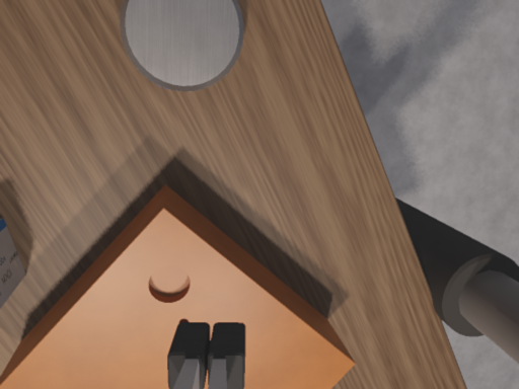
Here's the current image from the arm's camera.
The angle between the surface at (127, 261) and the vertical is 90°.
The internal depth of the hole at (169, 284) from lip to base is 0.01 m.
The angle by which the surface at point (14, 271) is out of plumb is 0°.
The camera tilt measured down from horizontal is 72°.
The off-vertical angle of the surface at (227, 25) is 90°.
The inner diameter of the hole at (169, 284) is 0.03 m.
